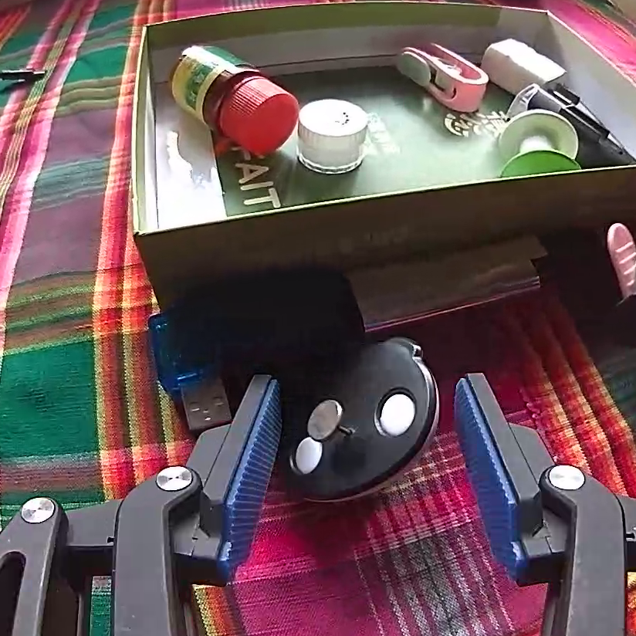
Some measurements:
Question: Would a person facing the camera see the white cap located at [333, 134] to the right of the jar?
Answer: no

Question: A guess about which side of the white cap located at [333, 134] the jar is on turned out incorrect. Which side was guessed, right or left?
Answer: right

